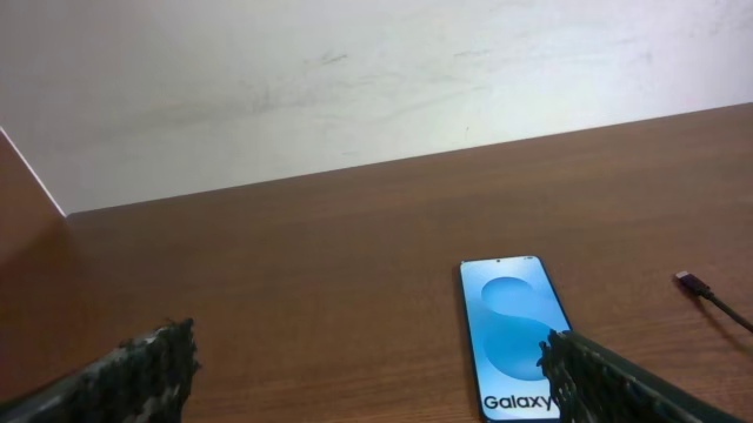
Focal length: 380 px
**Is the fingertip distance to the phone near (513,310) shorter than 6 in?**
No

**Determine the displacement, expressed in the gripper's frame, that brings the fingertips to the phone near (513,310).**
Right by 4.4 in, down by 5.4 in, forward by 6.8 in

